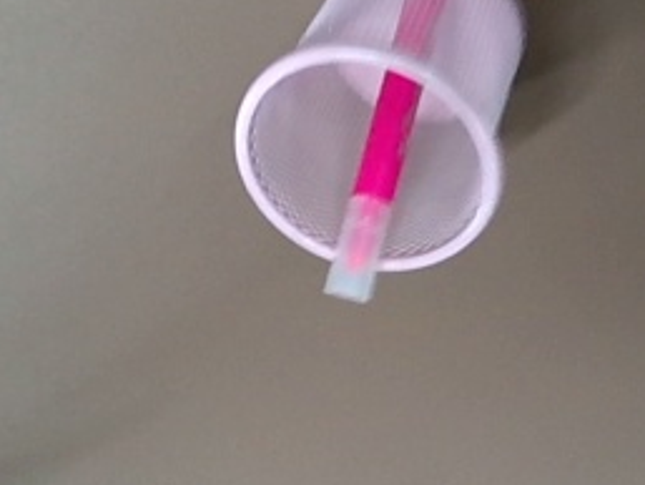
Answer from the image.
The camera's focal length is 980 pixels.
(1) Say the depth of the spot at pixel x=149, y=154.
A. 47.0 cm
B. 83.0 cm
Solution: A
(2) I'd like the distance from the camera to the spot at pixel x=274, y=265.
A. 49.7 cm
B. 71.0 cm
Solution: A
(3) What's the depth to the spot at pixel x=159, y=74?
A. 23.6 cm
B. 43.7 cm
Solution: B
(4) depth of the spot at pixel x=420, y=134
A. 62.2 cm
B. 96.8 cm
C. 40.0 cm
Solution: C
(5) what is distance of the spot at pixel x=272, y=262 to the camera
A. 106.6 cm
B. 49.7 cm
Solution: B
